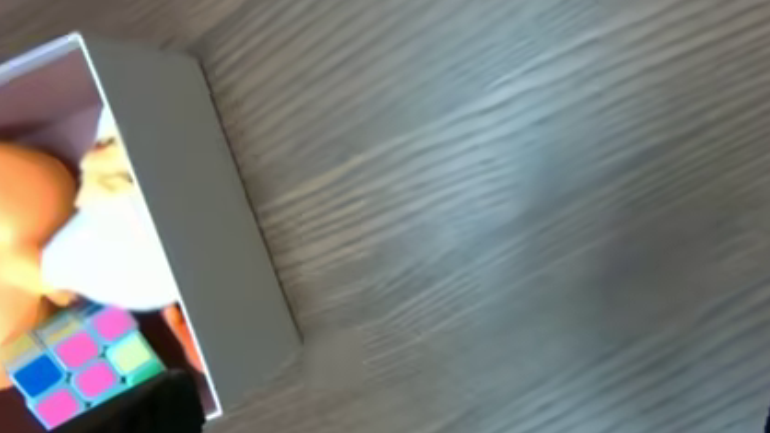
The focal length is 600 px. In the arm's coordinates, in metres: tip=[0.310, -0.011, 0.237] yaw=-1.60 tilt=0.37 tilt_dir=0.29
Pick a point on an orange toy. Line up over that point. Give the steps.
Orange toy: pixel (2, 257)
Spot straight below the gripper: (531, 216)
Offset right in the image ≈ -0.288 m
Offset up in the image ≈ -0.022 m
Image right, in the arm's axes = (cos(yaw), sin(yaw)) = (cos(-1.60), sin(-1.60)) = (-0.029, -1.000)
Image up, in the arm's axes = (-sin(yaw), cos(yaw)) = (1.000, -0.029)
Move = offset right × image right + offset up × image up = -0.288 × (-0.029, -1.000) + (-0.022) × (1.000, -0.029) = (-0.014, 0.289) m
Goal = tip + move = (0.310, -0.011) + (-0.014, 0.289) = (0.296, 0.278) m
Distance to move = √((-0.014)² + 0.289²) = 0.289 m
Lined up to begin with (within 0.02 m)? 0.289 ≥ 0.02, so no
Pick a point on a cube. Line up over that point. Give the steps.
Cube: pixel (76, 365)
Spot straight below the gripper: (531, 216)
Offset right in the image ≈ -0.239 m
Offset up in the image ≈ -0.078 m
Image right, in the arm's axes = (cos(yaw), sin(yaw)) = (cos(-1.60), sin(-1.60)) = (-0.029, -1.000)
Image up, in the arm's axes = (-sin(yaw), cos(yaw)) = (1.000, -0.029)
Move = offset right × image right + offset up × image up = -0.239 × (-0.029, -1.000) + (-0.078) × (1.000, -0.029) = (-0.071, 0.241) m
Goal = tip + move = (0.310, -0.011) + (-0.071, 0.241) = (0.239, 0.230) m
Distance to move = √((-0.071)² + 0.241²) = 0.251 m
Lined up to begin with (within 0.02 m)? 0.251 ≥ 0.02, so no
